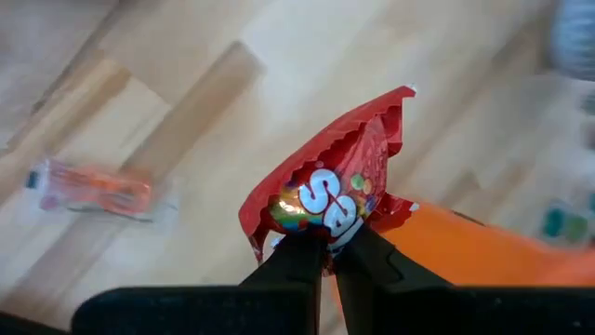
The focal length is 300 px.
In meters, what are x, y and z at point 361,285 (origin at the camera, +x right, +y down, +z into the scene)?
(0.014, 0.026, 0.068)

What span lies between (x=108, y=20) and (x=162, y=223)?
11.3 centimetres

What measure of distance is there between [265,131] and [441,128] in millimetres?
150

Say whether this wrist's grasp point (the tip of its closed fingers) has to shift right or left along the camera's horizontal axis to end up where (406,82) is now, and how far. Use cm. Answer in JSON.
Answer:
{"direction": "right", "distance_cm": 6.8}

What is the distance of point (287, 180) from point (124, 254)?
151mm

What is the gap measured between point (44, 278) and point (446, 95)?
0.975ft

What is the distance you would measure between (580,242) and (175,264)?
52.8 centimetres

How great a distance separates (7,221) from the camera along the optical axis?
0.153 m

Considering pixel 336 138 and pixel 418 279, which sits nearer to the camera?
pixel 418 279

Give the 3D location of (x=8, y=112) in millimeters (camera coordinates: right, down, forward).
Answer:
(-135, -27, 139)

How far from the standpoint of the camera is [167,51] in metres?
0.155

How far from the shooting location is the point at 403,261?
0.068 m

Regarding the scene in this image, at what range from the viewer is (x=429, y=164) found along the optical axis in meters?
0.257

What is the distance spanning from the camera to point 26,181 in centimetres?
15.0

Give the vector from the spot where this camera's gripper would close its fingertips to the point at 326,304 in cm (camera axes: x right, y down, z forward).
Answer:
(1.2, 9.3, 14.2)

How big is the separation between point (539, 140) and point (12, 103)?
41.7cm

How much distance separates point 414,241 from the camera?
184 millimetres

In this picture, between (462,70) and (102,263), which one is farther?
(462,70)

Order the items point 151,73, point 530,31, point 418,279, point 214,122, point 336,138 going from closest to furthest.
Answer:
1. point 418,279
2. point 336,138
3. point 151,73
4. point 214,122
5. point 530,31

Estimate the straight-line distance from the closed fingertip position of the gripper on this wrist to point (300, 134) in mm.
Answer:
101

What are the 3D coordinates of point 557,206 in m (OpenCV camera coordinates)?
(0.315, 0.044, 0.365)

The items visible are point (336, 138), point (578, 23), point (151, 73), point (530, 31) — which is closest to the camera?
point (336, 138)

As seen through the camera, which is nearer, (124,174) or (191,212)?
(124,174)

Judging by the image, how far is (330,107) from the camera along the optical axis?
202 millimetres

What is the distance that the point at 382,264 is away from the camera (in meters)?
0.067

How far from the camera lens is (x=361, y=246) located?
7.6 cm

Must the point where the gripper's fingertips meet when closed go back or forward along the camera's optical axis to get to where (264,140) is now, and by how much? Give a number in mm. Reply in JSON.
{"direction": "forward", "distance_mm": 83}
